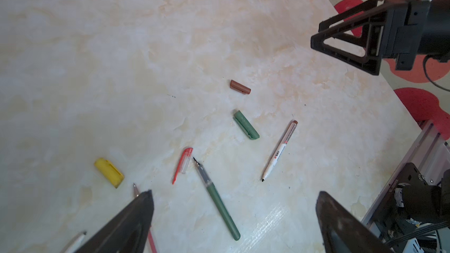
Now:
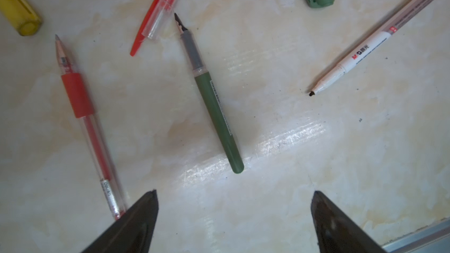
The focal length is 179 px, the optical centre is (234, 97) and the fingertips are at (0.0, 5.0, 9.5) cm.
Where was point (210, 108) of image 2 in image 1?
[216, 203]
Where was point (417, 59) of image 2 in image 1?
[301, 150]
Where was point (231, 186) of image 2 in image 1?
[235, 252]
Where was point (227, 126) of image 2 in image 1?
[227, 210]
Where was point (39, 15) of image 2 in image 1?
[123, 174]
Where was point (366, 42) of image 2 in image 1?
[278, 149]
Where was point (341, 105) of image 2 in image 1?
[278, 182]
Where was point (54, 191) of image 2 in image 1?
out of view
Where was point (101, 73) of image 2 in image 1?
[155, 199]
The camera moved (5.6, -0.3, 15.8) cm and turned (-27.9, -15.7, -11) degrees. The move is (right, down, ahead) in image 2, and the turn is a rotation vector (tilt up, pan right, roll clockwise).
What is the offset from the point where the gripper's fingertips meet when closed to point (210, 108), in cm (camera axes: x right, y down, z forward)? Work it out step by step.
In image 1: (216, 203)
Lens distortion: small
Without the rotation = (216, 203) rotated by (27.9, 15.7, 11) degrees = (256, 106)
Shift in x = 256 − 210 = 46 px
Pixels from centre = 256 − 234 = 22 px
Depth = (focal length × move right − pixels from centre × move ahead) ÷ shift = (179 × 5.6 − 22 × 15.8) ÷ 46 = (1002.4 − 347.6) ÷ 46 = 654.8 ÷ 46 = 14.2 cm
Right of the camera = (x − centre x) × depth ÷ focal length = (210 − 234) × 14.2 ÷ 179 = -1.9 cm
Down from the camera = (y − centre y) × depth ÷ focal length = (108 − 97) × 14.2 ÷ 179 = 0.9 cm
From the fingertips = (right, down, depth) − fingertips = (-1.9, 0.9, 14.2) − (0.0, 5.0, 9.5) = (-1.9, -4.1, 4.7) cm
Between the fingers? no
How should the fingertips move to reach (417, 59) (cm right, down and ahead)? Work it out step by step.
In image 1: (301, 150)
Lens distortion: small
Without the rotation = (301, 150) rotated by (27.9, 15.7, 11) degrees = (356, 80)
Shift in x = 356 − 417 = -61 px
Pixels from centre = 356 − 234 = 122 px
Depth = (focal length × move right − pixels from centre × move ahead) ÷ shift = (179 × 5.6 − 122 × 15.8) ÷ (-61) = (1002.4 − 1927.6) ÷ (-61) = -925.2 ÷ (-61) = 15.2 cm
Right of the camera ≈ 15.6 cm
Down from the camera ≈ -3.0 cm
From the fingertips = (right, down, depth) − fingertips = (15.6, -3.0, 15.2) − (0.0, 5.0, 9.5) = (15.6, -8.0, 5.7) cm
Between the fingers? no
